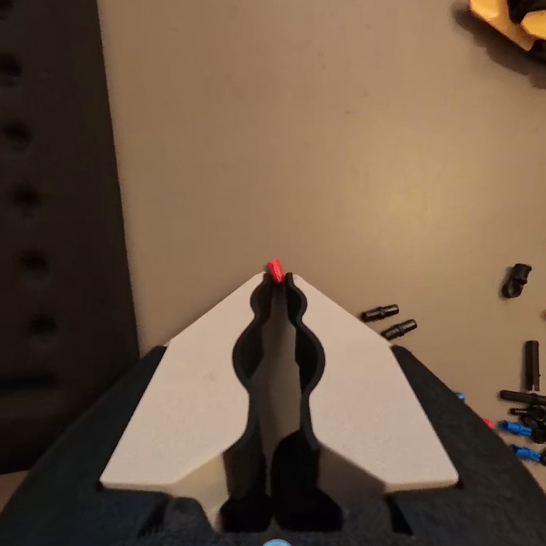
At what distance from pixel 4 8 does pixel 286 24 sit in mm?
102

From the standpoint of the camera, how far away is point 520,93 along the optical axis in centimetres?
18.0

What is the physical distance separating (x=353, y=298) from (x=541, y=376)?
0.104 metres

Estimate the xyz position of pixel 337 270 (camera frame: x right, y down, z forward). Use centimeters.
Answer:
(3.0, 0.1, 16.0)

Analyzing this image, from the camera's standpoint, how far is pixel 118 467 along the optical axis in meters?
0.063

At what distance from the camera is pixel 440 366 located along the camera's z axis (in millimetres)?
161

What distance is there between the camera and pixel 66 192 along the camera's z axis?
131 millimetres

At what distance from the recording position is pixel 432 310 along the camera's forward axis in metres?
0.164

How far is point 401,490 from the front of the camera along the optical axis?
0.058m

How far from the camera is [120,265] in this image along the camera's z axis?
14.0 cm

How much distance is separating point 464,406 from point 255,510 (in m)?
0.112

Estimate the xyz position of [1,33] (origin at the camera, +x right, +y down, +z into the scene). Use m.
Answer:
(-0.088, -0.076, 0.132)

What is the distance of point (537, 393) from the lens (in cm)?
16.6

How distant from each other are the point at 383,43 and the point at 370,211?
0.246 ft

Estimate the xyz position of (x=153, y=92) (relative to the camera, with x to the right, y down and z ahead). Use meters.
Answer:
(-0.047, -0.070, 0.157)

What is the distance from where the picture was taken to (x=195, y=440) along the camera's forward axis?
0.068 meters
